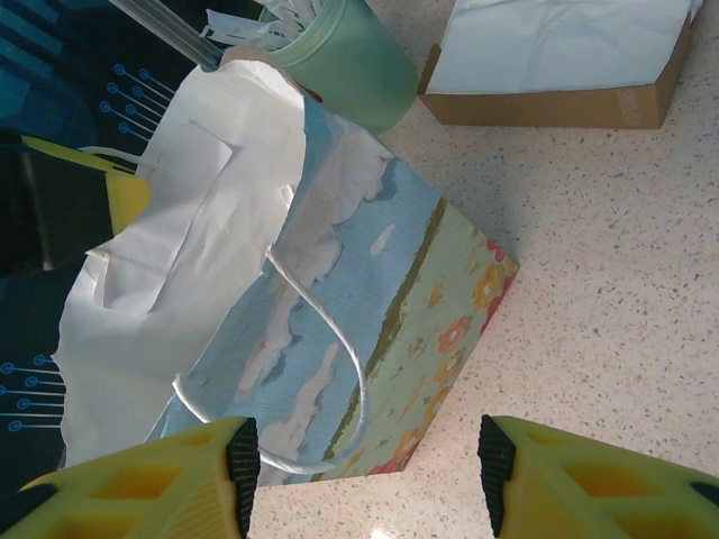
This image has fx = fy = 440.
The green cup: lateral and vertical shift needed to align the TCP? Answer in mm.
Left: 19 millimeters; up: 74 millimeters
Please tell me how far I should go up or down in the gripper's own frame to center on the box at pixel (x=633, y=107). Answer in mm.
Up: 40 millimeters
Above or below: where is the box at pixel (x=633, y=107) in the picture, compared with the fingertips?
Above
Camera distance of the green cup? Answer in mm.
Approx. 431 millimeters
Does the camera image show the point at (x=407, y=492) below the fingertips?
Yes
